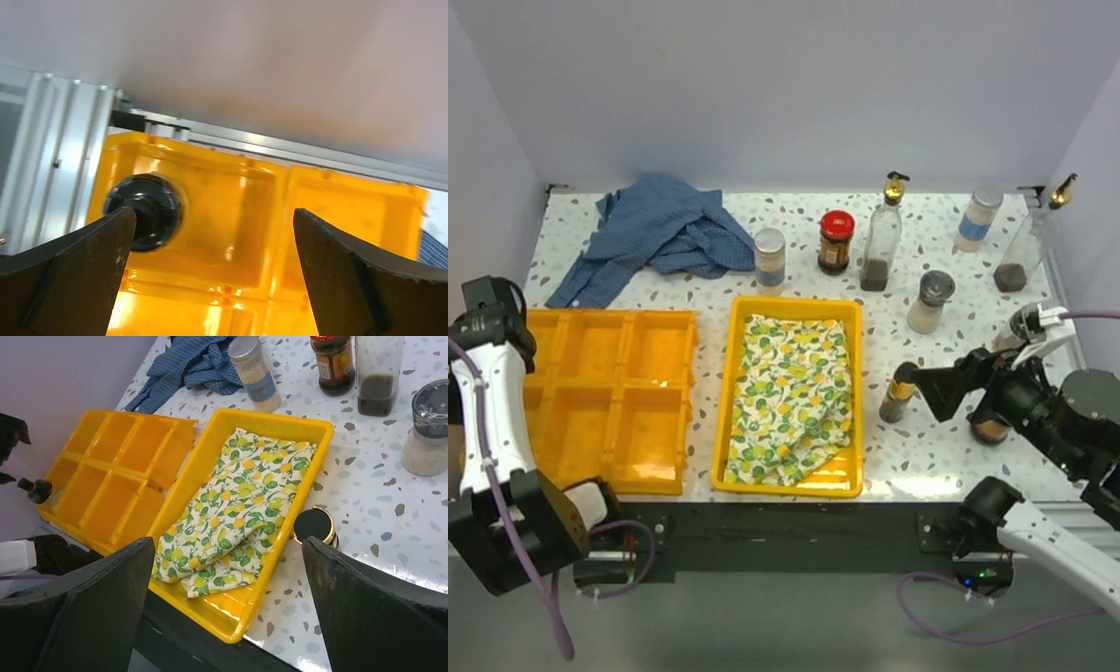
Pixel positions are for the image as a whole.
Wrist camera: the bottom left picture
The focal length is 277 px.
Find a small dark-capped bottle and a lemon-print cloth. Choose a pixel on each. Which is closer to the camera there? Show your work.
Small dark-capped bottle: pixel (315, 525), depth ≈ 27.6 cm
Lemon-print cloth: pixel (244, 497), depth ≈ 48.2 cm
Compare the depths: 27.6 < 48.2
Closer: small dark-capped bottle
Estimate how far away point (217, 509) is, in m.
0.493
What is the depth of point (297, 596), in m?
0.421
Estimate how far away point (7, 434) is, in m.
0.541
